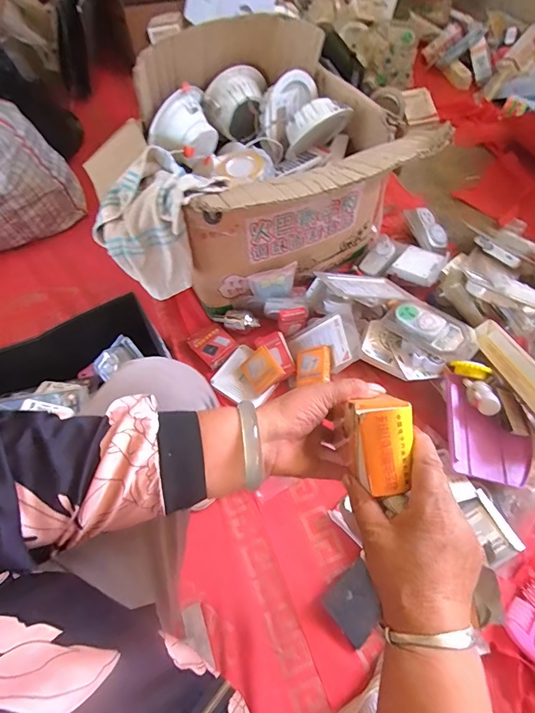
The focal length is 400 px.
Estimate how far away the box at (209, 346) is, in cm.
93.9
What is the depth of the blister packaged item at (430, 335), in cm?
86.4
